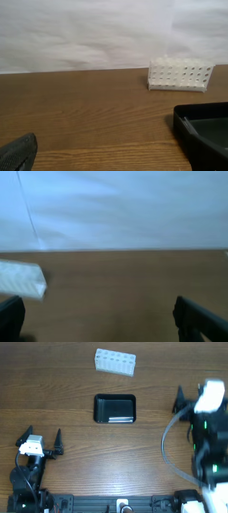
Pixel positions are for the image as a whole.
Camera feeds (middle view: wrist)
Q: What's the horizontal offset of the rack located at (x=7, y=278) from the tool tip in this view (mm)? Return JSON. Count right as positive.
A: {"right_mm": -268}
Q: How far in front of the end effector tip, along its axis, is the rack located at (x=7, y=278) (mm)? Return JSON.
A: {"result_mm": 237}
